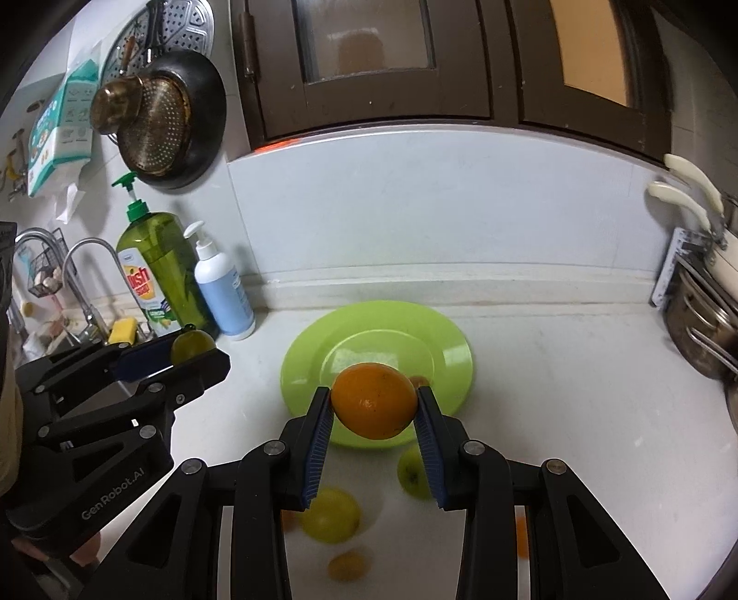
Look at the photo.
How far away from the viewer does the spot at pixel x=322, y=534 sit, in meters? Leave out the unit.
0.161
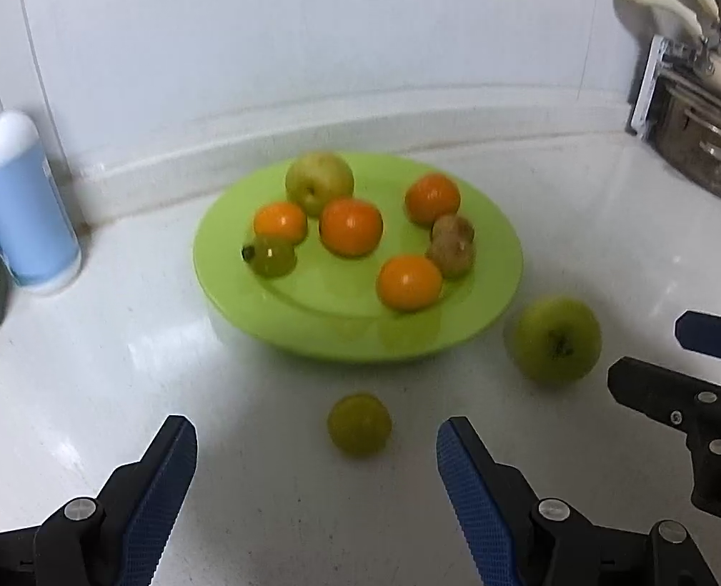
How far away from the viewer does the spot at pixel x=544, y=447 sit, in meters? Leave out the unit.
0.201
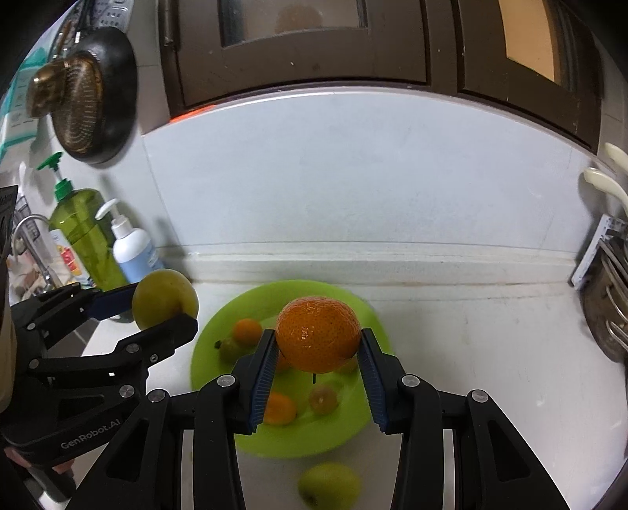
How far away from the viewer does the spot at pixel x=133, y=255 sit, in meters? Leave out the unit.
0.243
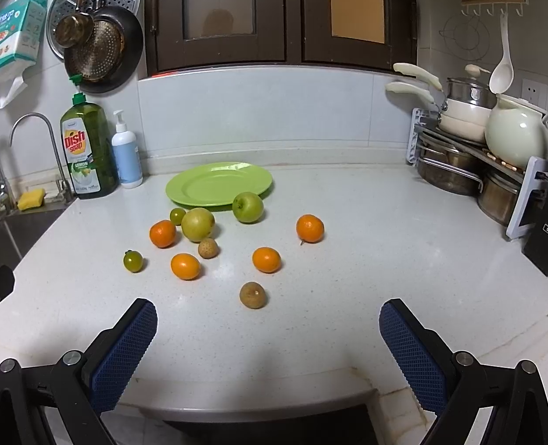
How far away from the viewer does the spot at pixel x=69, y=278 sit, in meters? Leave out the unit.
0.304
